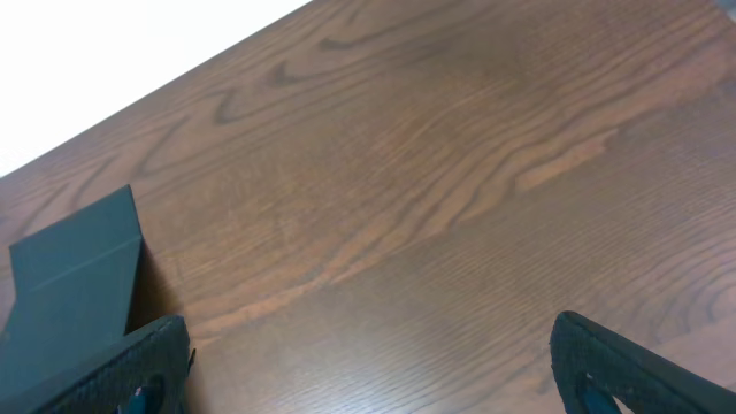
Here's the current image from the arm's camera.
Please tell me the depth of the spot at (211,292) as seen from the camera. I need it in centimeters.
The spot at (211,292) sits about 44.0 cm away.
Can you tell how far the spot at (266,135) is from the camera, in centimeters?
Roughly 46.7 cm.
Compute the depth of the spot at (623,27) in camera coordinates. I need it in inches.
Maybe 15.8 in.
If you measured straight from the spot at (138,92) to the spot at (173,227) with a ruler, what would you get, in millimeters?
Around 213 mm, point to point.
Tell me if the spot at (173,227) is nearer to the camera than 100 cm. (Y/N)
Y
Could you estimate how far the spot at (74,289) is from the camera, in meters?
Roughly 0.460 m from the viewpoint.
